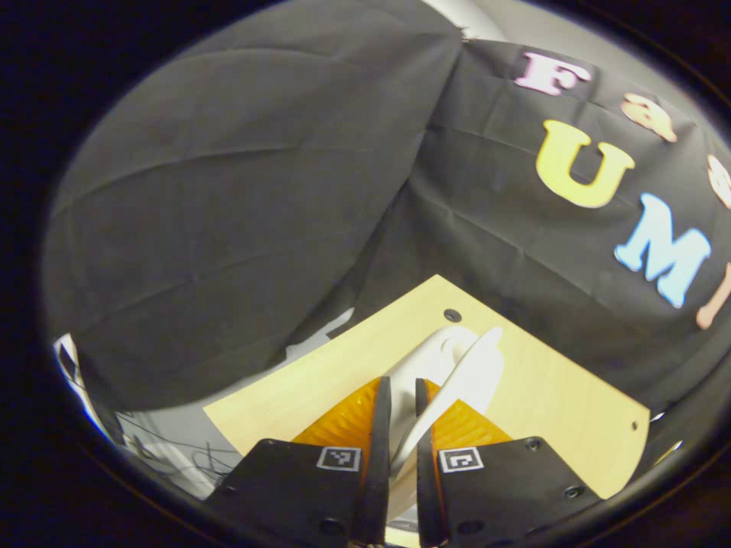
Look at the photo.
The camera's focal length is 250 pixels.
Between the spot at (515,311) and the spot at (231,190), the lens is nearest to the spot at (231,190).
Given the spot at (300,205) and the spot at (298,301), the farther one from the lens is the spot at (298,301).
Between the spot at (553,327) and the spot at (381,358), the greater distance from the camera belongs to the spot at (553,327).
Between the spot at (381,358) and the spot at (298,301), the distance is 77.6 centimetres.
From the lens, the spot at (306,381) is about 41.9 centimetres away.
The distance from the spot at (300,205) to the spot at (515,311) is 100.7 centimetres.
